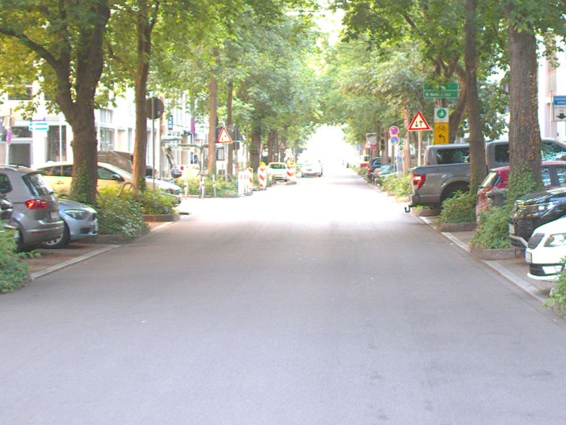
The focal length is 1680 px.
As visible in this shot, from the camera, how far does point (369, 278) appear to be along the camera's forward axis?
22.5 meters

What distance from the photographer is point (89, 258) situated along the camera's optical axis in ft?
92.0

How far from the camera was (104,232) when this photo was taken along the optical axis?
31.8 metres

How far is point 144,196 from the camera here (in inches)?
1501

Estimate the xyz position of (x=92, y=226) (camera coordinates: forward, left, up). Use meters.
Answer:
(31.60, 3.56, -0.26)

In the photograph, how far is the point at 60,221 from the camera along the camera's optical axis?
28956 mm

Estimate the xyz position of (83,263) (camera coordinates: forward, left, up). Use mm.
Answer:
(26711, 3162, -807)

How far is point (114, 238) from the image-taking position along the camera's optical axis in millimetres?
33607

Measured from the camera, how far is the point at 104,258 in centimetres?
2853

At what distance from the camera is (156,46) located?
149ft

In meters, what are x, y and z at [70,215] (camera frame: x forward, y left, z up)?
(29.54, 3.73, -0.06)

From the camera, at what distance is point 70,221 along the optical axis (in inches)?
1165
